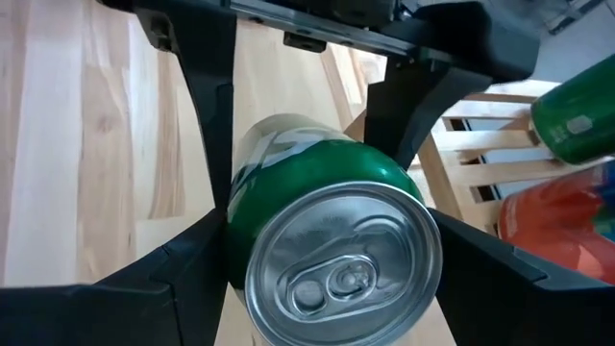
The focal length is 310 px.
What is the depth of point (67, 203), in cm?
27.1
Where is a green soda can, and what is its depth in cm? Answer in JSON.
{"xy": [573, 111], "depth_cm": 22.0}
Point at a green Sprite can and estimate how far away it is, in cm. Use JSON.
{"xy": [333, 248], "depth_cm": 8.0}
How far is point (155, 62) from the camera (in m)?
0.36
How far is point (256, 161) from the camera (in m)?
0.10
